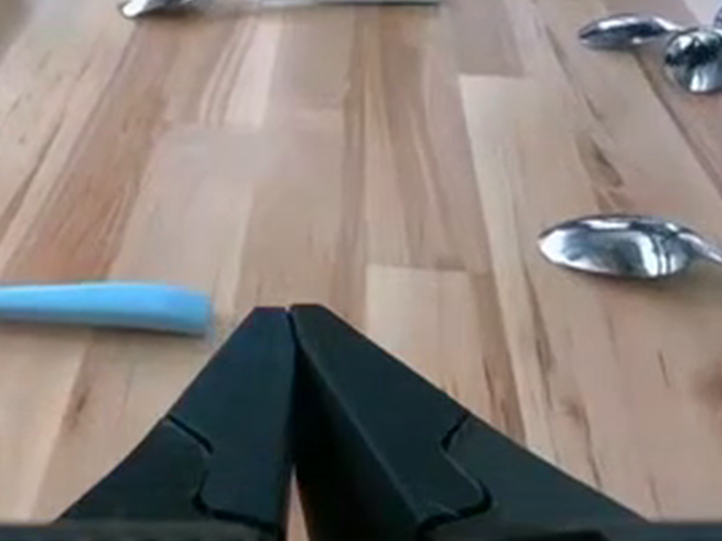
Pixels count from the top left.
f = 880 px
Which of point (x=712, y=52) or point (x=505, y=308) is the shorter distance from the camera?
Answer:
point (x=505, y=308)
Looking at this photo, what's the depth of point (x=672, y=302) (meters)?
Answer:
0.310 m
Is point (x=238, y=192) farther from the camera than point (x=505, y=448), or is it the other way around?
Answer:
point (x=238, y=192)
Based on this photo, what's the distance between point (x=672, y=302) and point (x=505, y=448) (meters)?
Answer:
0.254 m
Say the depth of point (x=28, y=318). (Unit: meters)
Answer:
0.270 m
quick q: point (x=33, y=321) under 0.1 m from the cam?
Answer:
no
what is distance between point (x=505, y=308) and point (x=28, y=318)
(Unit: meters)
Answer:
0.156 m
